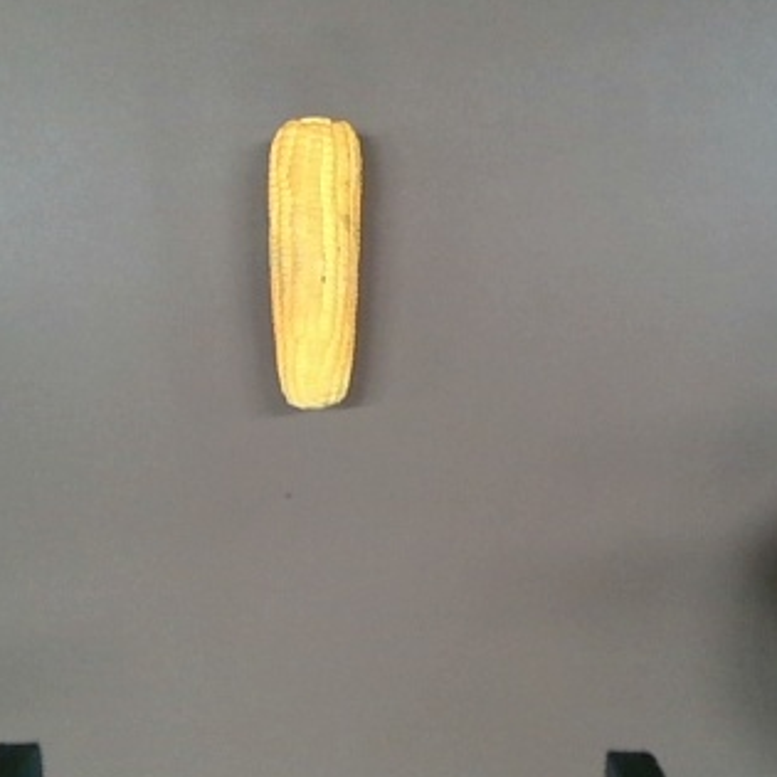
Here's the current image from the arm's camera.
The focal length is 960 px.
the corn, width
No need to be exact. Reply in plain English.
A gripper closing on the corn needs an opening of about 5cm.
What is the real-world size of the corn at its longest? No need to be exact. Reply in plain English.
The estimate for the length of the corn is 15cm.
